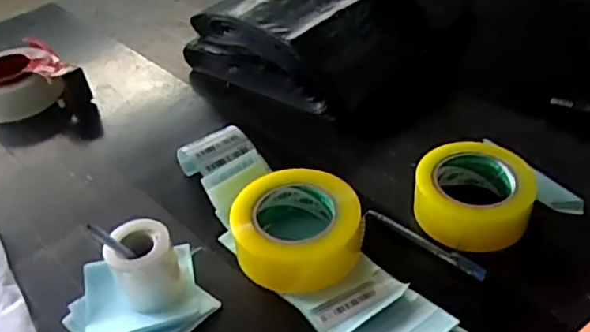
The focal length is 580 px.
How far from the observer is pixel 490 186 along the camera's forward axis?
24.77 inches

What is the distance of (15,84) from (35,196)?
0.21 m

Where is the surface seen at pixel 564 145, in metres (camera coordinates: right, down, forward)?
(0.319, -0.024, 0.686)

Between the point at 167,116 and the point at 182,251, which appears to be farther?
the point at 167,116

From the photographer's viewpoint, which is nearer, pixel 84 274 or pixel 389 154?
pixel 84 274

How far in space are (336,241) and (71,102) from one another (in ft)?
1.64

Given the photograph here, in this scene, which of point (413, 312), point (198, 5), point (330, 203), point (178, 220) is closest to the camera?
point (413, 312)

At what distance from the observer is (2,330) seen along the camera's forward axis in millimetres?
541

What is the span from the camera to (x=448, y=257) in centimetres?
55.7

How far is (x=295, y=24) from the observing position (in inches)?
30.54

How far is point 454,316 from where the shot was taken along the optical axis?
1.637ft

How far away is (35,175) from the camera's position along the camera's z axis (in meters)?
0.72

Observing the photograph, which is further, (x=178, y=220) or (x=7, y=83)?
(x=7, y=83)

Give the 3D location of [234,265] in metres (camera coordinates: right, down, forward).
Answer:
(-0.061, 0.100, 0.581)

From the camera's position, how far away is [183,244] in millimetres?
597

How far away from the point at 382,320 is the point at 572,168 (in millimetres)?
311

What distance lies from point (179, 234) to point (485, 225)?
0.31 m

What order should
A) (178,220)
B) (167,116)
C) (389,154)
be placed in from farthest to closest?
(167,116) > (389,154) > (178,220)

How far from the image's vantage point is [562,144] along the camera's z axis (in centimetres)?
68.7

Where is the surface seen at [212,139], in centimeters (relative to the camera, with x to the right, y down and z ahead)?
(-9.9, -3.1, 69.0)

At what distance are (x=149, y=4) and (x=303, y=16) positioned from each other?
0.45m

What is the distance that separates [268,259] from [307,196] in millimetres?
102

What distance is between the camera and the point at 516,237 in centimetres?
55.6
